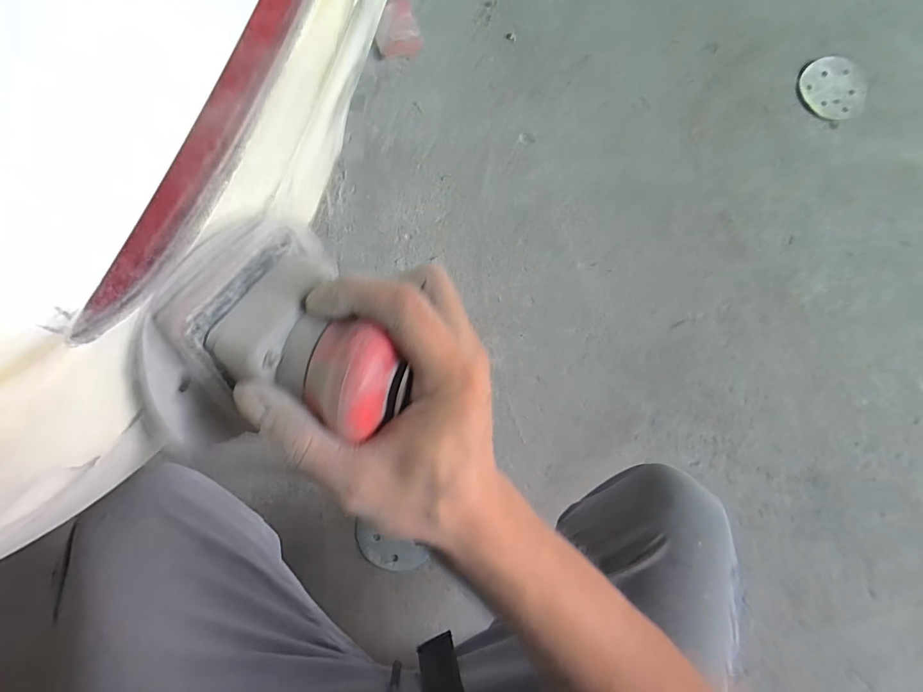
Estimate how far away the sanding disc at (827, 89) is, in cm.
75.5
